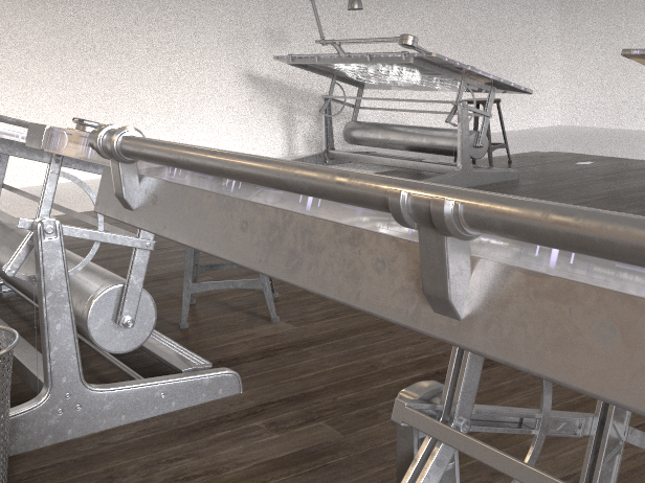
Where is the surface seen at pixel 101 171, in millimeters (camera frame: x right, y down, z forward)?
(-577, -183, 2474)

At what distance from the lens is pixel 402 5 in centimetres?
890

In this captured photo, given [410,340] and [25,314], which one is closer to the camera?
[410,340]

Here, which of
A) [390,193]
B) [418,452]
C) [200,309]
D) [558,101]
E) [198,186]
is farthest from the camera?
[558,101]

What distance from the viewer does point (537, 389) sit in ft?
8.52

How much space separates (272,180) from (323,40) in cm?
626

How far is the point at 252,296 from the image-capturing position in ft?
12.3

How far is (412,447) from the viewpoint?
1.07 metres

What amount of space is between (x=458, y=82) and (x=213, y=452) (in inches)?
180

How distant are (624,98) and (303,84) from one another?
3.46 metres

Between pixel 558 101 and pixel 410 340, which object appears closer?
pixel 410 340

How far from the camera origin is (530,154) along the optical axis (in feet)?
25.6

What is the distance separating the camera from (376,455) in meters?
2.25

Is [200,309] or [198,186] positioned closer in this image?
[198,186]

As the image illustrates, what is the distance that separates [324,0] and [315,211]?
8.23m

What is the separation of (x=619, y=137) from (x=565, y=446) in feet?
23.2

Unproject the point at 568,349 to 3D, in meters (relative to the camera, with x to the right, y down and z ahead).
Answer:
(0.09, 0.04, 0.34)

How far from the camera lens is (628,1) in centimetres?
919

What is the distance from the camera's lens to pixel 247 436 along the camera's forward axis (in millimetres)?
2414

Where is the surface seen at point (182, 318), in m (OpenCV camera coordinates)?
(-0.50, 0.28, 3.39)

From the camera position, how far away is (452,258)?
0.39 metres

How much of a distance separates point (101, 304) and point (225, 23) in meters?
5.79

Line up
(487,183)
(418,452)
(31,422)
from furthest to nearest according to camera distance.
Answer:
1. (487,183)
2. (31,422)
3. (418,452)
